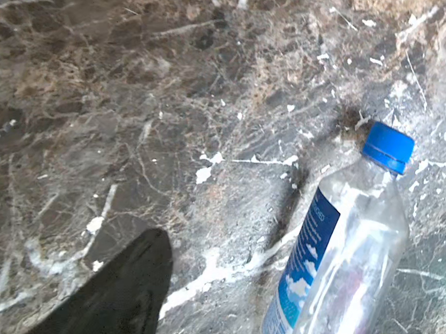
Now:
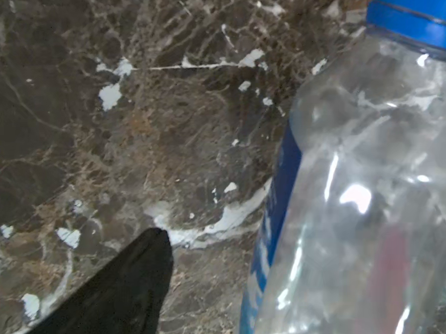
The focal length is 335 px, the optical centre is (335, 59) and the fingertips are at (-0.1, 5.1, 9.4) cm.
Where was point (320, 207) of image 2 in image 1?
[344, 240]
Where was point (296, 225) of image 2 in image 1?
[333, 245]
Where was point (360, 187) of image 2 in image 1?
[358, 231]
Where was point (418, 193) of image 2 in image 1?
[383, 236]
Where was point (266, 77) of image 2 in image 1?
[296, 172]
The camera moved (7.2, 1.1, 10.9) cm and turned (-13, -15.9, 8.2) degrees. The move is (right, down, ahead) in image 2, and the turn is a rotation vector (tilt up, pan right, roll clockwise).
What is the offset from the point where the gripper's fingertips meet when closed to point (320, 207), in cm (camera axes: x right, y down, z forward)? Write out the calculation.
In image 1: (344, 240)
Lens distortion: small
Without the rotation = (344, 240) rotated by (13, 15.9, -8.2) degrees = (455, 149)
Parallax in x = 455 − 320 = 135 px
Pixels from centre = 455 − 335 = 120 px
Depth = (focal length × move right − pixels from centre × move ahead) ÷ parallax = (335 × 7.2 − 120 × 10.9) ÷ 135 = (2412 − 1308) ÷ 135 = 1104 ÷ 135 = 8.2 cm
Right of the camera ≈ -0.4 cm
Down from the camera ≈ 3.4 cm
From the fingertips = (right, down, depth) − fingertips = (-0.4, 3.4, 8.2) − (-0.1, 5.1, 9.4) = (-0.3, -1.7, -1.2) cm
Between the fingers? no
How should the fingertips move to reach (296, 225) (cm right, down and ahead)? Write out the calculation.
In image 1: (333, 245)
Lens distortion: small
Without the rotation = (333, 245) rotated by (13, 15.9, -8.2) degrees = (445, 153)
Parallax in x = 445 − 296 = 149 px
Pixels from centre = 445 − 335 = 110 px
Depth = (focal length × move right − pixels from centre × move ahead) ÷ parallax = (335 × 7.2 − 110 × 10.9) ÷ 149 = (2412 − 1199) ÷ 149 = 1213 ÷ 149 = 8.1 cm
Right of the camera ≈ -0.9 cm
Down from the camera ≈ 3.8 cm
From the fingertips = (right, down, depth) − fingertips = (-0.9, 3.8, 8.1) − (-0.1, 5.1, 9.4) = (-0.8, -1.3, -1.3) cm
Between the fingers? maybe
